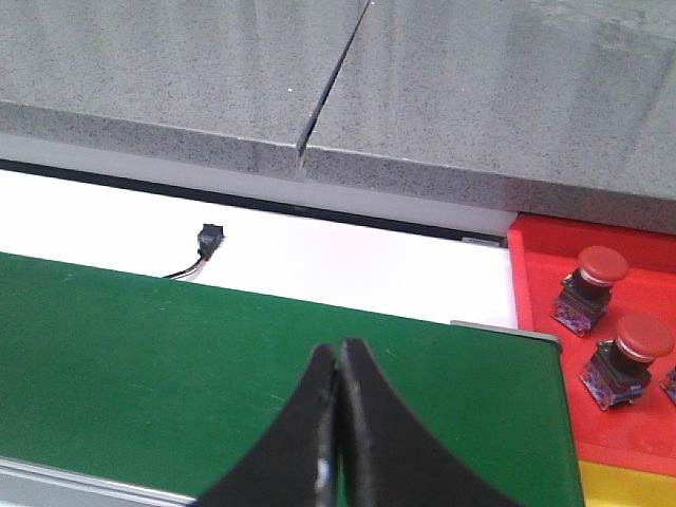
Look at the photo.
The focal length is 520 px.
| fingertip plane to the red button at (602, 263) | 288 mm. |
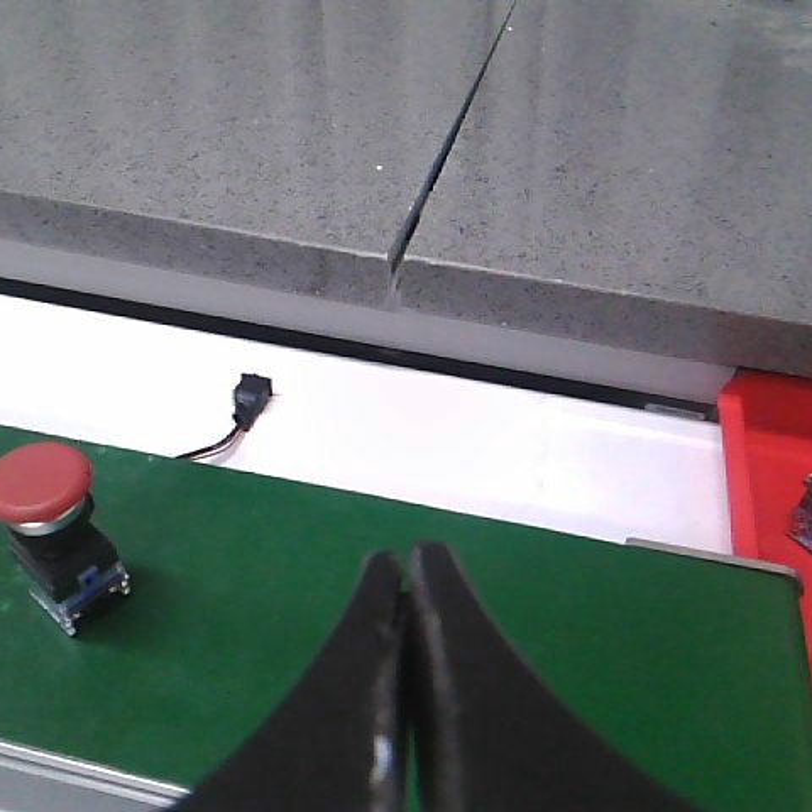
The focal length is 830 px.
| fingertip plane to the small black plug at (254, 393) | 398 mm. |
